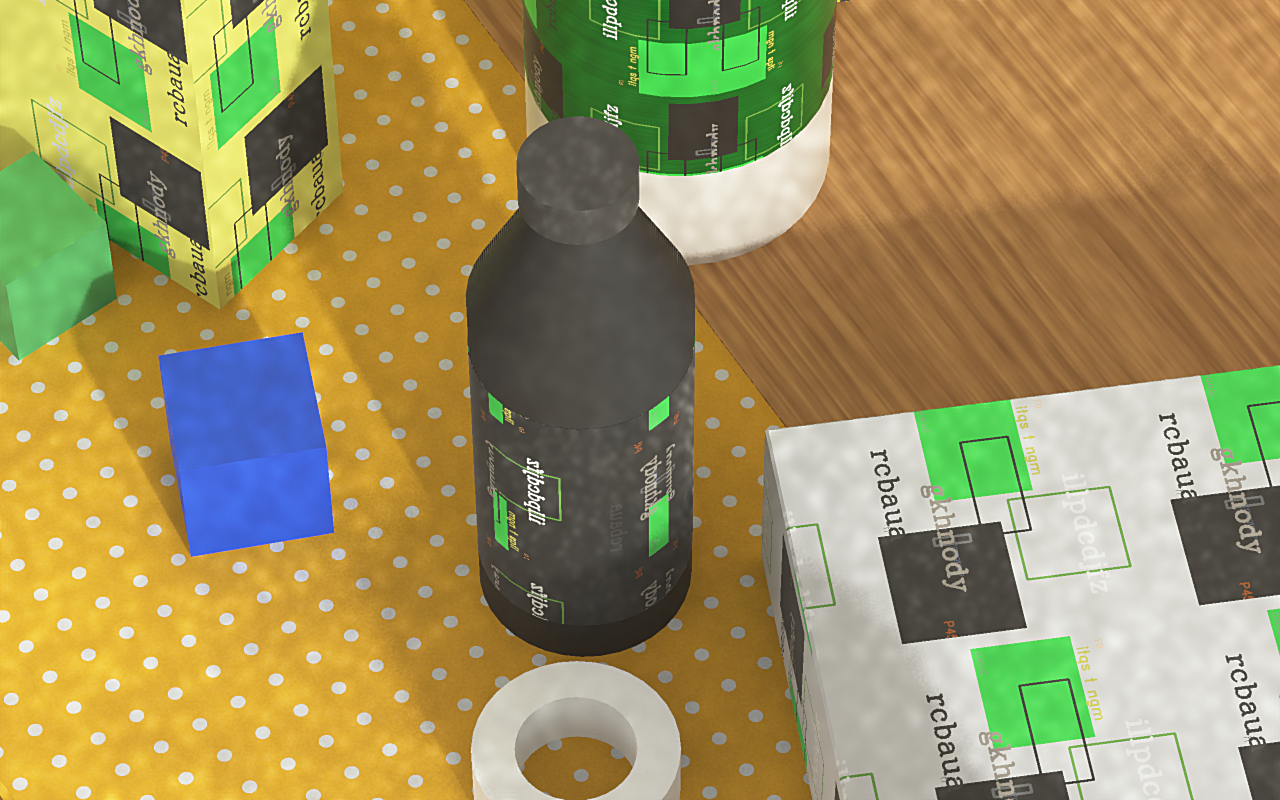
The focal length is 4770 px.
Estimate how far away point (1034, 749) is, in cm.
119.4
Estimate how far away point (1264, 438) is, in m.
1.25
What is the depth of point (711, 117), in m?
1.31
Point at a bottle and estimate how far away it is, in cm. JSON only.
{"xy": [582, 401], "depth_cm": 119.1}
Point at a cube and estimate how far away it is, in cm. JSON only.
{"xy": [48, 257], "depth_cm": 132.1}
